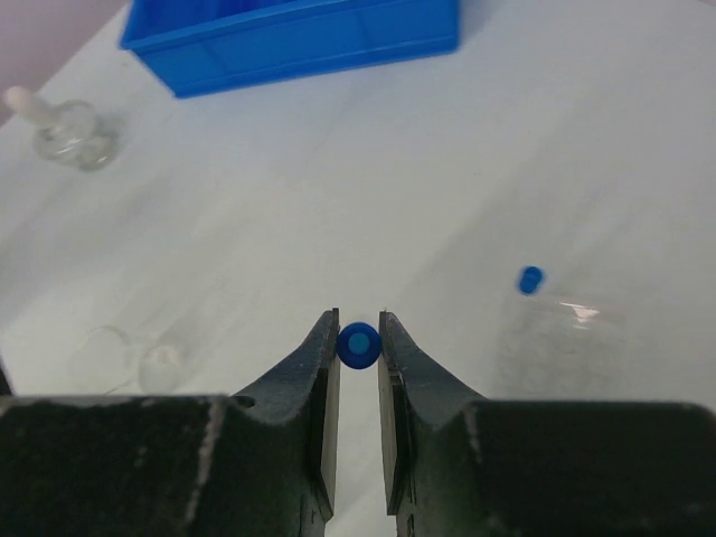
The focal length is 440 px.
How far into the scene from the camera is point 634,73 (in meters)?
0.360

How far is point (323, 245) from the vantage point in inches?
15.59

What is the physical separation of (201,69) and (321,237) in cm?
24.3

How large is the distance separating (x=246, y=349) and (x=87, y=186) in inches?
12.46

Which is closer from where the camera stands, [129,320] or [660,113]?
[660,113]

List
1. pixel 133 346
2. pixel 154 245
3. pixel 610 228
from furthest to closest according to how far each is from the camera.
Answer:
1. pixel 154 245
2. pixel 133 346
3. pixel 610 228

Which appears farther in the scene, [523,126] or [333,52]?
[333,52]

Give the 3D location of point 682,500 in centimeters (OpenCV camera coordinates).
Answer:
(2.2, 1.6, 3.0)

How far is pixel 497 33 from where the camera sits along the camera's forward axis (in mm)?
415

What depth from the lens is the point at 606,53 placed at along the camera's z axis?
0.374 metres

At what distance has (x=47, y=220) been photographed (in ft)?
1.715

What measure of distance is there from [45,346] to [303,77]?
39.8 cm

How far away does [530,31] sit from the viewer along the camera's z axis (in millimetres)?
404

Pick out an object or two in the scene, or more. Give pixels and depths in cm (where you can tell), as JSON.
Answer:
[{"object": "clear plate", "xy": [559, 336]}, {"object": "thin blue-capped tube", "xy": [358, 345], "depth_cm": 12.7}]

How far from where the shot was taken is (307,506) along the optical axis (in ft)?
0.233

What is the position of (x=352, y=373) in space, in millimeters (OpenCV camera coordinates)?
(-8, 81, 349)

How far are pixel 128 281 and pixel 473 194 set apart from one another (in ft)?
1.171

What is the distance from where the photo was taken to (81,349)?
44.3 cm
